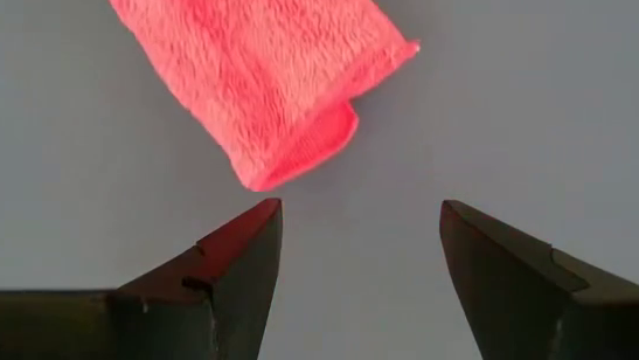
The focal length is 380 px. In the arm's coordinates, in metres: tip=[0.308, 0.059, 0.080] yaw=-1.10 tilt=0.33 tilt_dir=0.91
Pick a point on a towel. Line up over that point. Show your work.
Towel: pixel (269, 39)
Where the gripper would land: (368, 179)
Error right in the image: about -0.038 m
Error up in the image: about 0.060 m
Image right, in the arm's axes = (cos(yaw), sin(yaw)) = (cos(-1.10), sin(-1.10)) = (0.454, -0.891)
Image up, in the arm's axes = (-sin(yaw), cos(yaw)) = (0.891, 0.454)
Move = error right * image right + error up * image up = -0.038 * (0.454, -0.891) + 0.060 * (0.891, 0.454) = (0.036, 0.061) m
New position = tip + move = (0.308, 0.059) + (0.036, 0.061) = (0.344, 0.120) m
Length of the move = sqrt(0.036^2 + 0.061^2) = 0.071 m
Lined up to begin with (within 0.02 m)? 0.071 >= 0.02, so no
